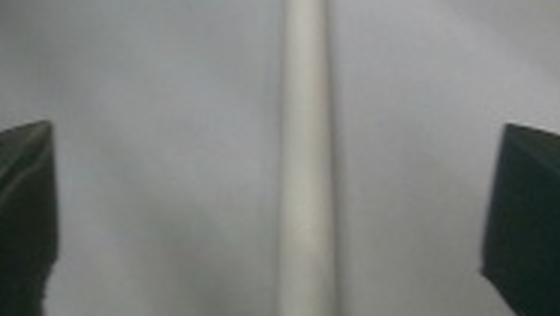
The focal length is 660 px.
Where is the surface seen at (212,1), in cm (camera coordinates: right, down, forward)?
(-2.2, -5.0, 20.5)

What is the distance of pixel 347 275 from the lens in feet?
0.511

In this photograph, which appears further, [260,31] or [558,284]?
[260,31]

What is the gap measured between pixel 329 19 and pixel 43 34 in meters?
0.090

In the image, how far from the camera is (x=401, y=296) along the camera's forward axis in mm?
153

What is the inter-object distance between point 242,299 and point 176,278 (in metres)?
0.017

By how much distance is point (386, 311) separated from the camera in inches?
5.95

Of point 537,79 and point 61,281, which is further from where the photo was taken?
point 537,79

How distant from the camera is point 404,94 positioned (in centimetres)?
18.3

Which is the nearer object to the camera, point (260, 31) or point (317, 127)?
point (317, 127)

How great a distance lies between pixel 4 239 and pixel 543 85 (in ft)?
0.500

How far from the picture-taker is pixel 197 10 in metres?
0.203

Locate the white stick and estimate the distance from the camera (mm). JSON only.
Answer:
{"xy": [305, 133], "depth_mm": 165}

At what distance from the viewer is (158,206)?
167 millimetres

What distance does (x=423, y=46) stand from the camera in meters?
0.192

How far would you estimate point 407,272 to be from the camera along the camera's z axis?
156 millimetres

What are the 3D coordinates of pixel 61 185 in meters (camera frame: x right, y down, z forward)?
(-0.059, 0.007, 0.171)

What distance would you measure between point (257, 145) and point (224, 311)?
0.150ft
